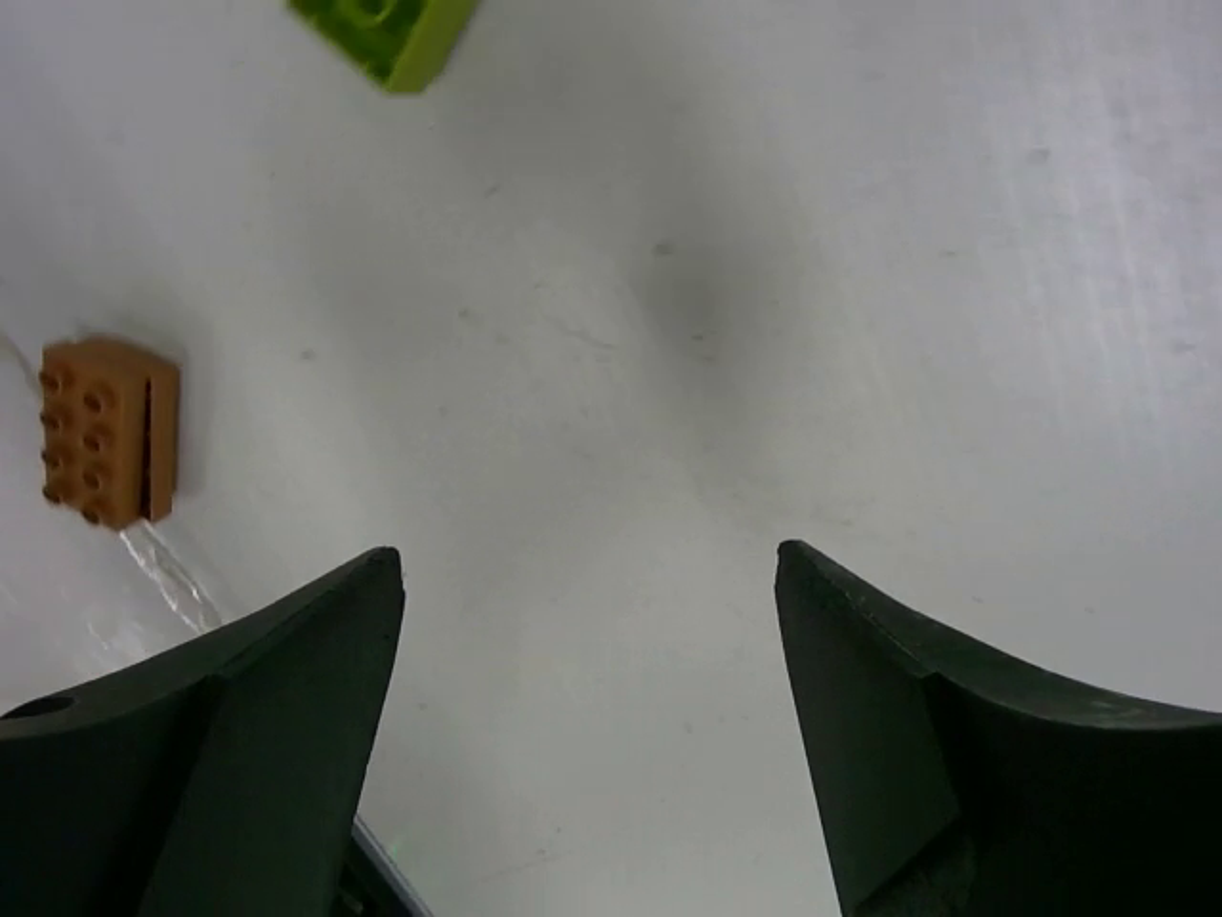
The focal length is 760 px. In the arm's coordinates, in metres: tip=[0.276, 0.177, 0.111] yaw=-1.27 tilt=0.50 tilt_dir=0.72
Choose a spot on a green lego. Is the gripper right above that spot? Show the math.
Green lego: at (401, 39)
Spot straight below the gripper: (658, 413)
Offset right in the image ≈ -0.060 m
Offset up in the image ≈ 0.098 m
Image right, in the arm's axes = (cos(yaw), sin(yaw)) = (cos(-1.27), sin(-1.27)) = (0.296, -0.955)
Image up, in the arm's axes = (-sin(yaw), cos(yaw)) = (0.955, 0.296)
Move = offset right × image right + offset up × image up = -0.060 × (0.296, -0.955) + 0.098 × (0.955, 0.296) = (0.076, 0.086) m
Target = tip + move = (0.276, 0.177) + (0.076, 0.086) = (0.352, 0.263) m
Distance to move = √(0.076² + 0.086²) = 0.115 m
Lined up (within 0.02 m)? 0.115 ≥ 0.02, so no
